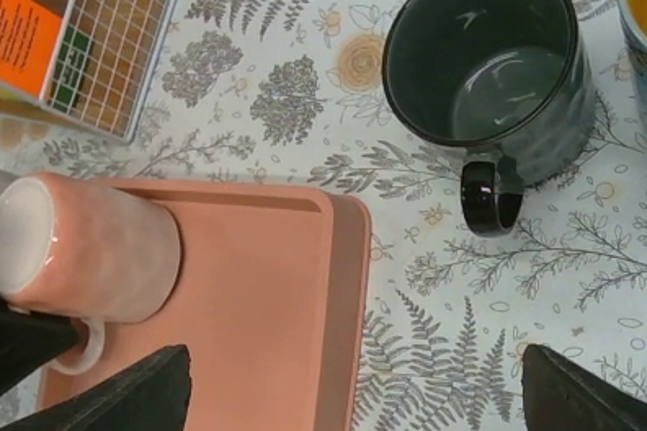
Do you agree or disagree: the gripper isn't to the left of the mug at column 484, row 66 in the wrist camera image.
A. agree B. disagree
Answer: B.
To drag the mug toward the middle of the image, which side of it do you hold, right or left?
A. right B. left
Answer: B.
